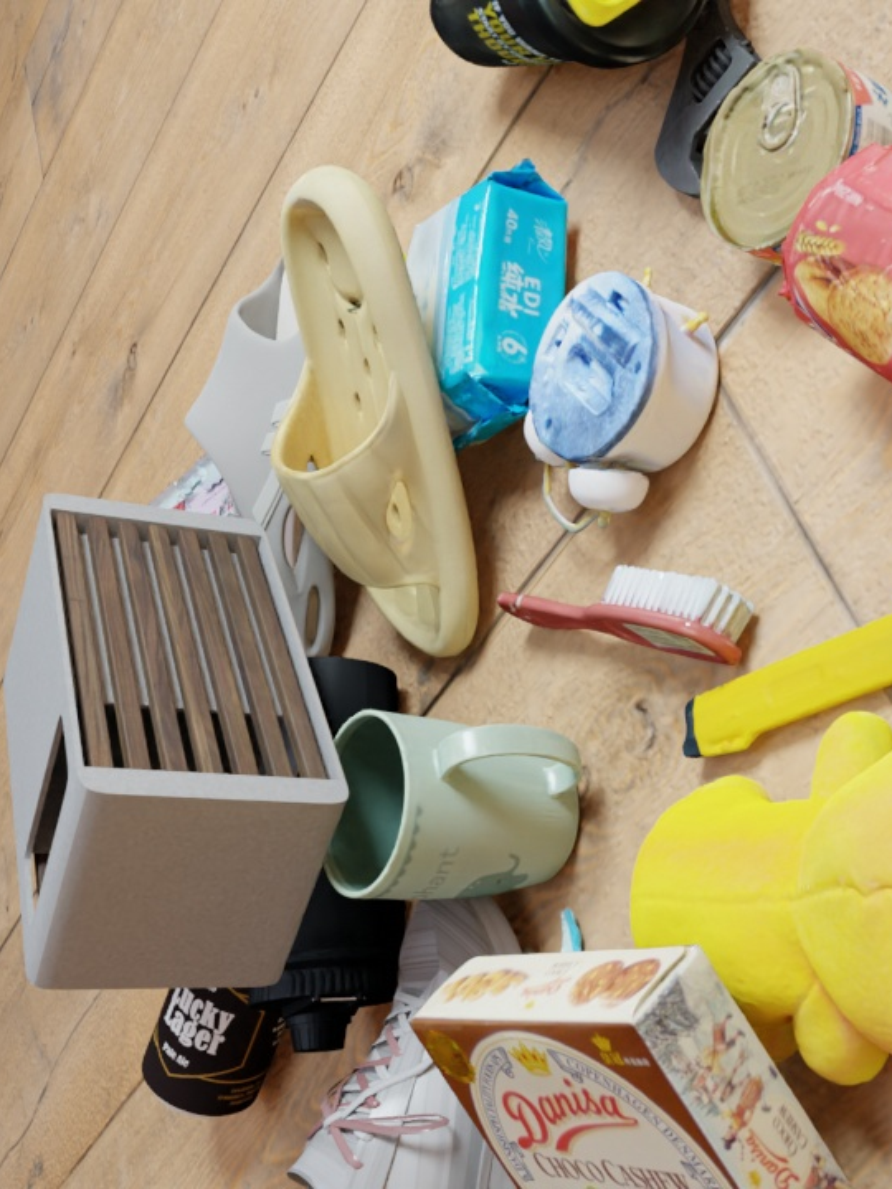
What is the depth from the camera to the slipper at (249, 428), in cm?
89.3
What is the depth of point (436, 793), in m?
0.655
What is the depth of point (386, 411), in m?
0.741
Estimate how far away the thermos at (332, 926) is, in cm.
81.6
